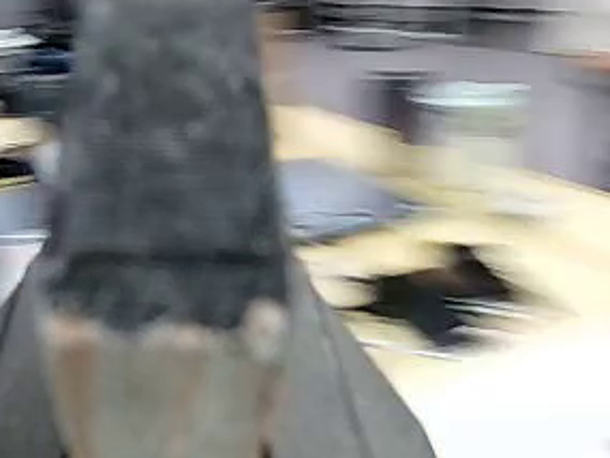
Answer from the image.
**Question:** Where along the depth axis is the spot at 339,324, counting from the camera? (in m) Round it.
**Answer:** 0.07 metres

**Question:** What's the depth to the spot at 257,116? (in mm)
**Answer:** 55 millimetres

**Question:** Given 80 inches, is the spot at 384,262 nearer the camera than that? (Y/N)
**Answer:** Y

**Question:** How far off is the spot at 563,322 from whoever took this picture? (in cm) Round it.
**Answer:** 73 centimetres

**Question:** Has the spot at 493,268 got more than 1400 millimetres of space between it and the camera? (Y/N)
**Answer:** N

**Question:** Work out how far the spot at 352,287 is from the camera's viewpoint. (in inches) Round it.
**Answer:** 31 inches

